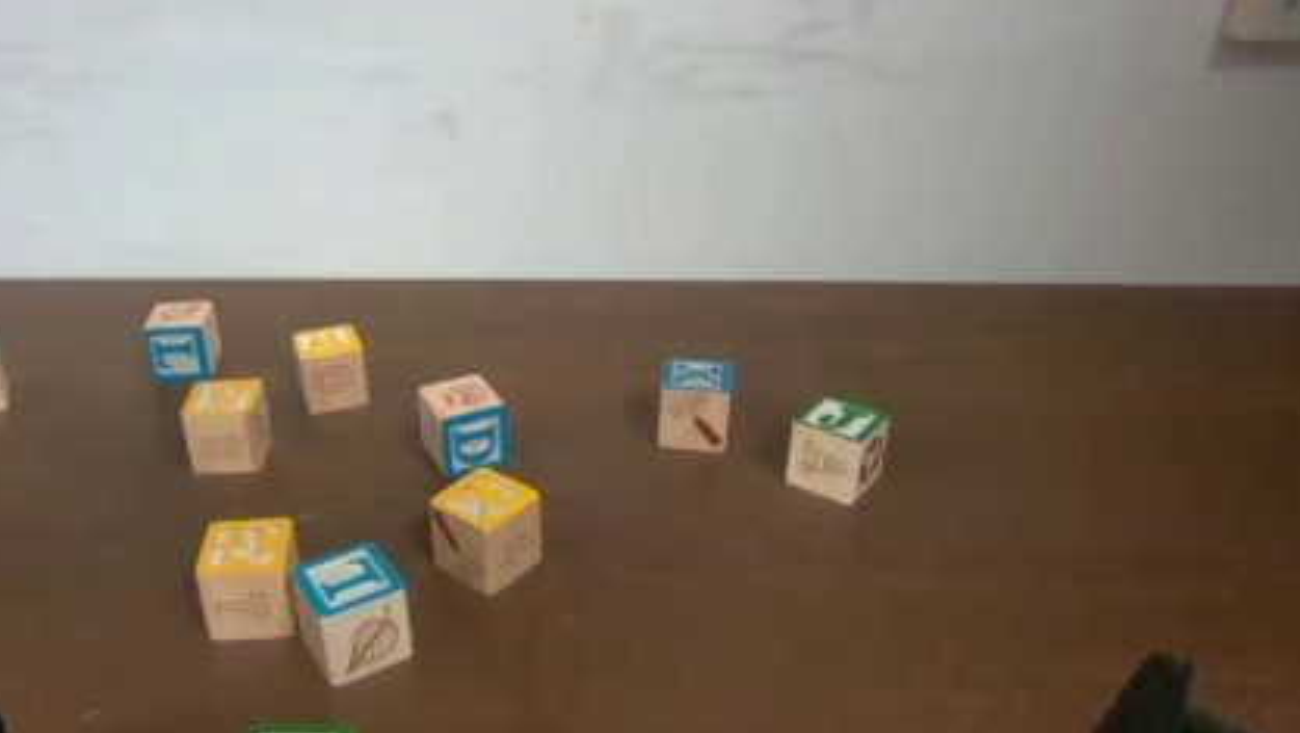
range to the yellow-faced cube @ (x=484, y=513): 0.37 meters.
width across the yellow-faced cube @ (x=484, y=513): 0.04 meters.
